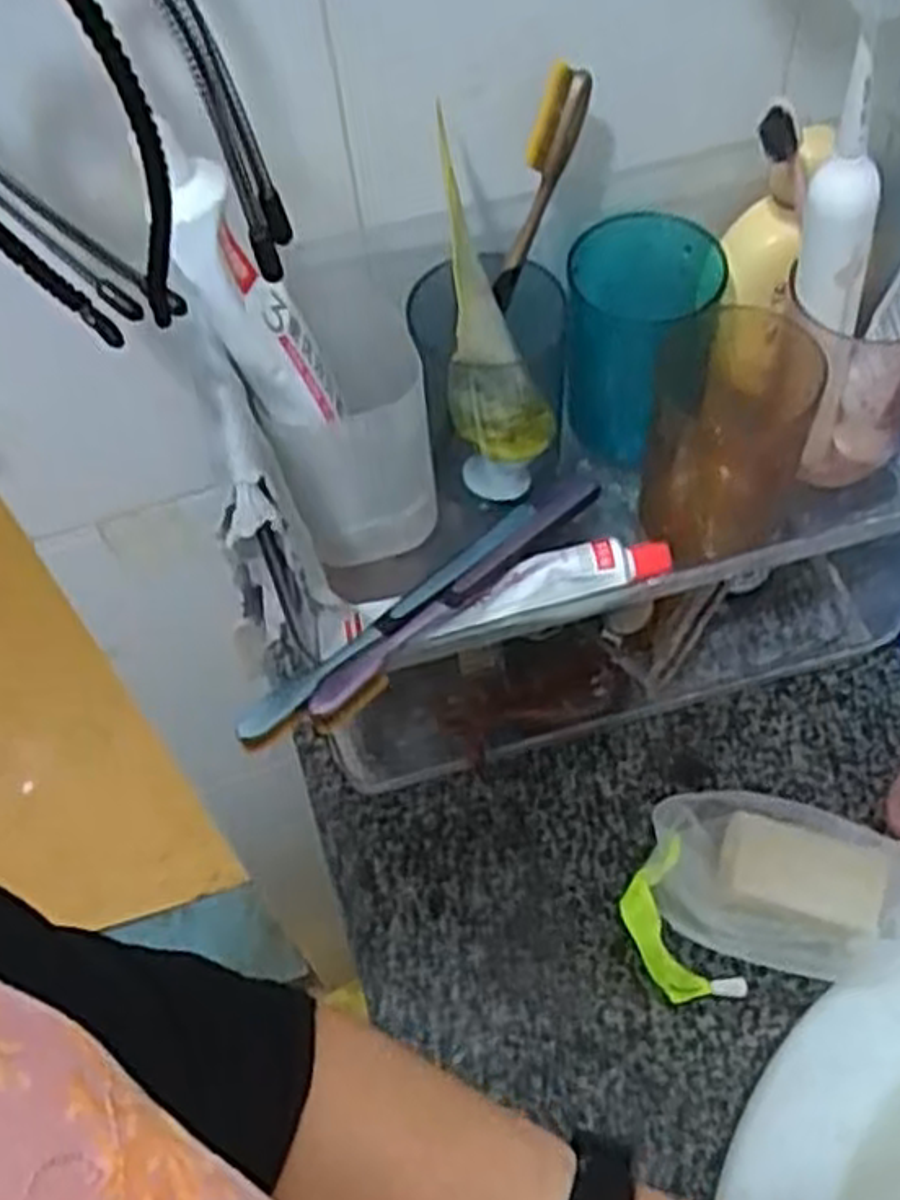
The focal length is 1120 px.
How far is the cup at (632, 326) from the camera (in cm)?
52.8
